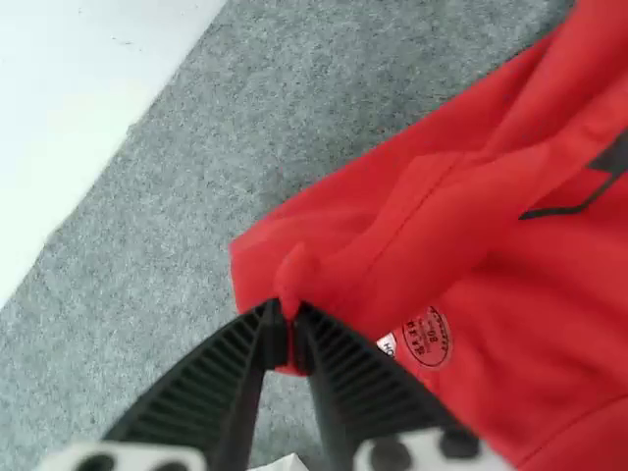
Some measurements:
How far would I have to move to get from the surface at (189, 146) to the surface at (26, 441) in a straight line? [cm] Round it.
Straight line: 26cm.
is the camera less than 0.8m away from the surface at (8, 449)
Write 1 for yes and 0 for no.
1
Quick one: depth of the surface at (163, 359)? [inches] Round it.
The surface at (163, 359) sits about 12in away.
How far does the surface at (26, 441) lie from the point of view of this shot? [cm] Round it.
Roughly 34cm from the viewpoint.
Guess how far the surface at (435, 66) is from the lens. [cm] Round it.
Estimated at 25cm.
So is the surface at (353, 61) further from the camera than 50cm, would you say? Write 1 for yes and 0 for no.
0
